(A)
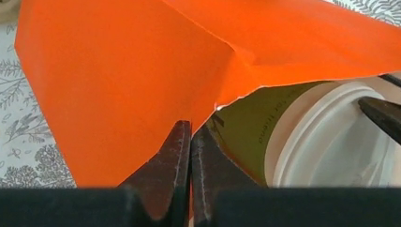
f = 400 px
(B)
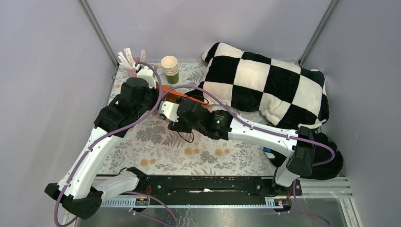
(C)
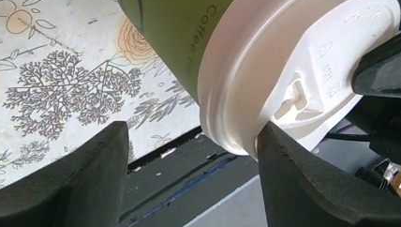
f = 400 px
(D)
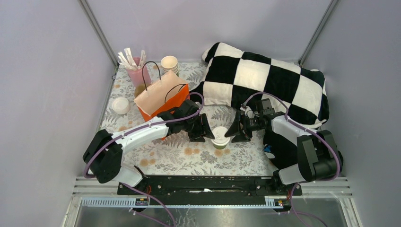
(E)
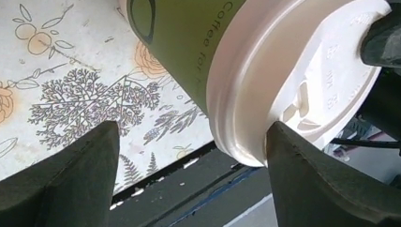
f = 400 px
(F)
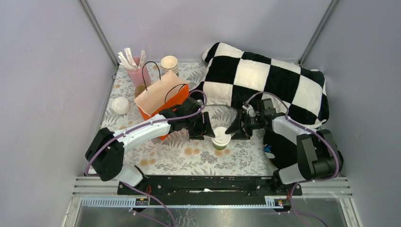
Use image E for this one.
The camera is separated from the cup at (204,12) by 15.0 cm.
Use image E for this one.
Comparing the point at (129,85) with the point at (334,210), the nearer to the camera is the point at (334,210).
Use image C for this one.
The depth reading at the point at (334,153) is 62.5 cm.
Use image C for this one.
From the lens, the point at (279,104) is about 13.7 cm away.
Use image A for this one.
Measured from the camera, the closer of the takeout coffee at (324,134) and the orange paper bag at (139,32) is the orange paper bag.
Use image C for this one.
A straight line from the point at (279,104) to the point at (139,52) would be 13.5 cm long.
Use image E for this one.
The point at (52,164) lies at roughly 10.0 cm from the camera.
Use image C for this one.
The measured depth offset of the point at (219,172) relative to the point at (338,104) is 22.8 cm.
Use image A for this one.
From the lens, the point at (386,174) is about 24.2 cm away.
